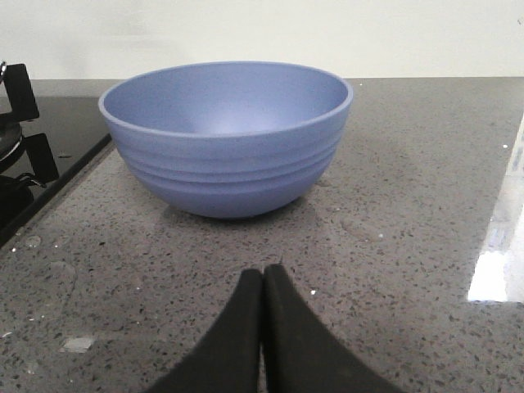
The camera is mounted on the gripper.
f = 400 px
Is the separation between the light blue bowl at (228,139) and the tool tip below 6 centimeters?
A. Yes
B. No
B. No
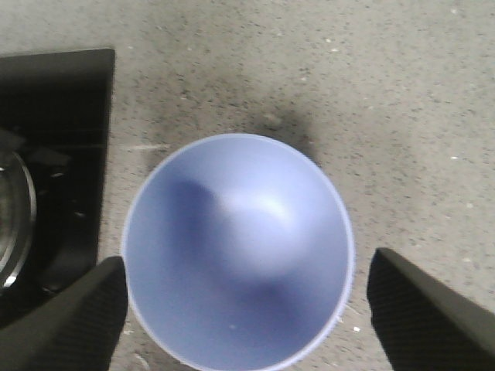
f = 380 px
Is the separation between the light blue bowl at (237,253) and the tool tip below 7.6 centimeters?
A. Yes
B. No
B. No
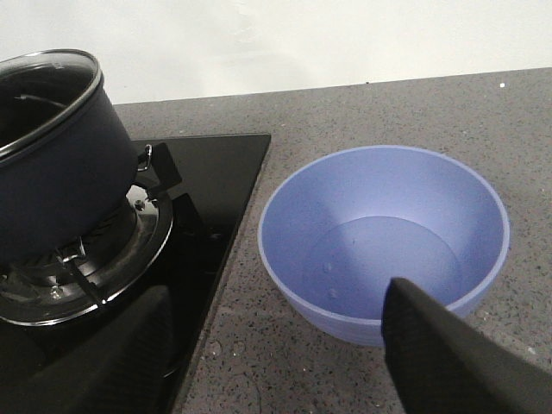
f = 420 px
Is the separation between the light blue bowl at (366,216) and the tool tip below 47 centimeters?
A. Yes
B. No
A. Yes
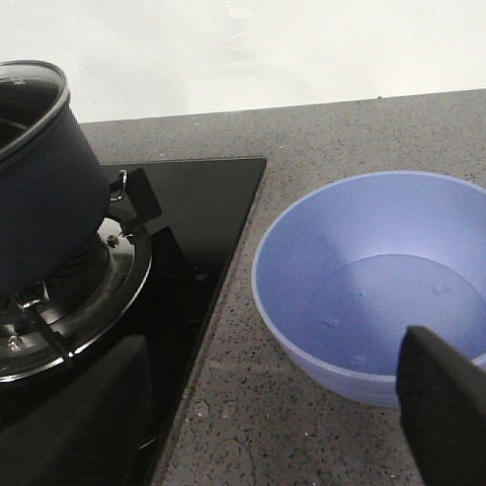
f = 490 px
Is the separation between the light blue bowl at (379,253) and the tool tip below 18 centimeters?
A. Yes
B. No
B. No
